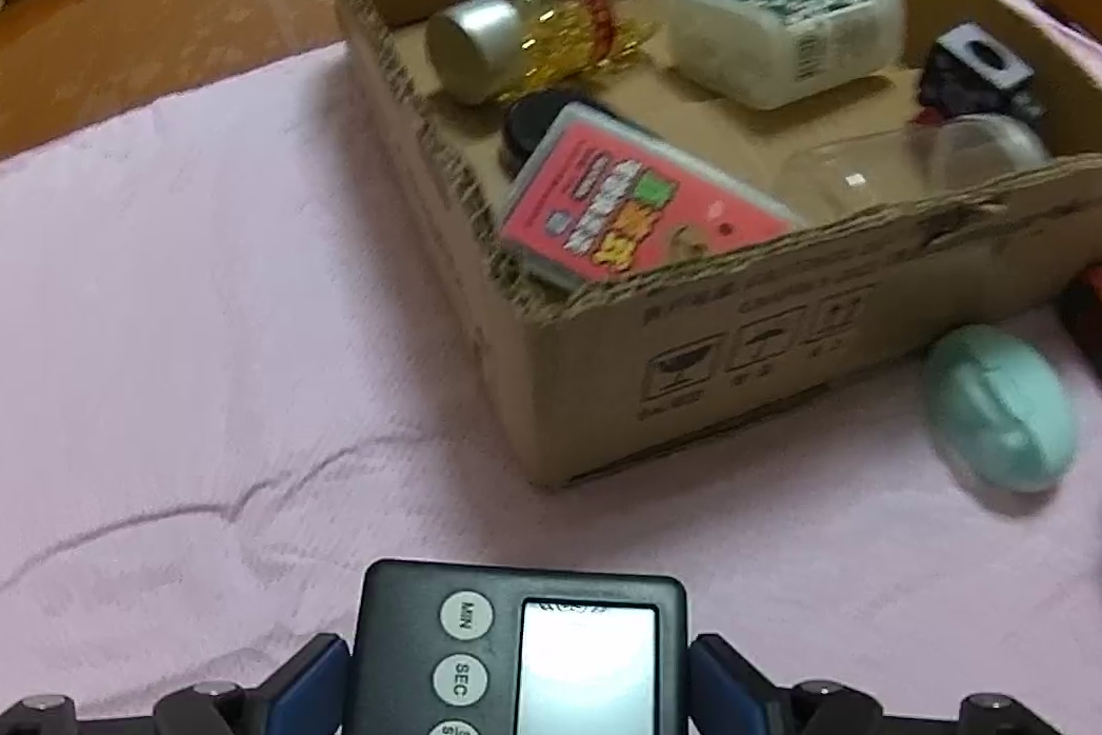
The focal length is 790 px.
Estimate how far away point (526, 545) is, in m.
0.210
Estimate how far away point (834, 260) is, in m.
0.169
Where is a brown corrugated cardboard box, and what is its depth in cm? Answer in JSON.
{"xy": [602, 376], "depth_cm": 17.4}
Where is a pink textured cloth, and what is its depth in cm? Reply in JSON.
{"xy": [163, 380], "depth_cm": 23.7}
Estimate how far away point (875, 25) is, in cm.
25.8
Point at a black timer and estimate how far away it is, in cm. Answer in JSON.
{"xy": [497, 689], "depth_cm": 14.1}
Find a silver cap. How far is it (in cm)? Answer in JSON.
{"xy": [474, 43], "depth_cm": 24.8}
